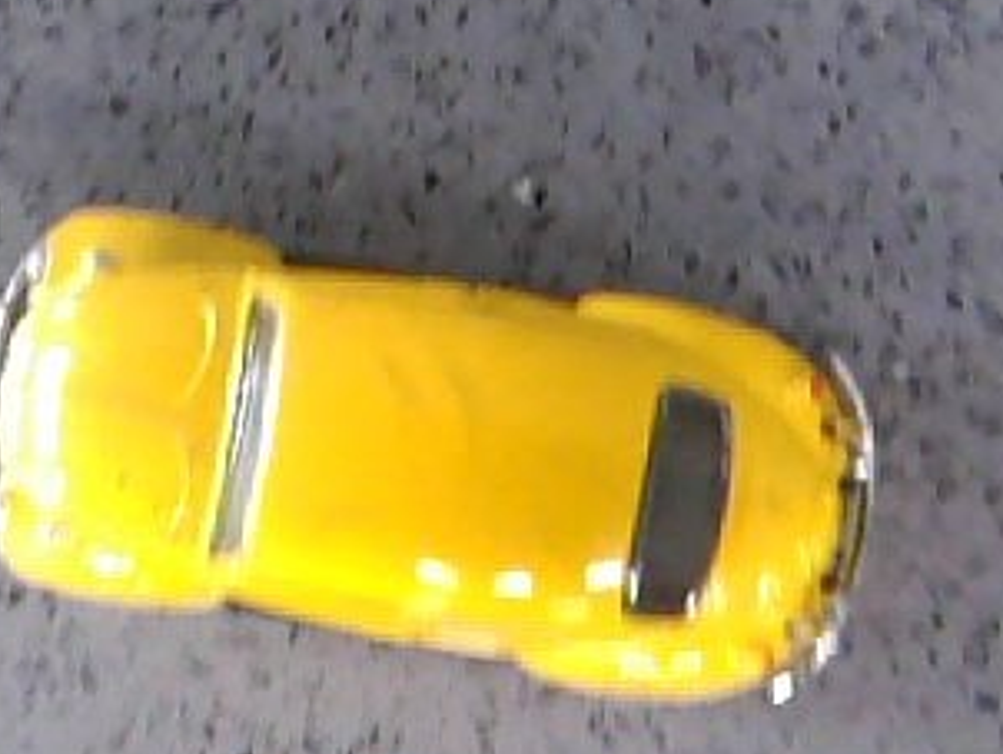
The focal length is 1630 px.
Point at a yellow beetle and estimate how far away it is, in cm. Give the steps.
Pixel: (606, 486)
Edge pixels: (389, 639), (450, 283)
Apparent span = √((450 − 389)² + (639 − 283)²) = 361 px
Real span ≈ 4.3 cm
Distance = focal length × real span / apparent span = 1630 × 4.3 / 361 = 19.4 cm
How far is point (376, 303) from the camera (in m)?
0.189
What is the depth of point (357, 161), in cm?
22.2
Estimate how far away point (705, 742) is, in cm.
21.7
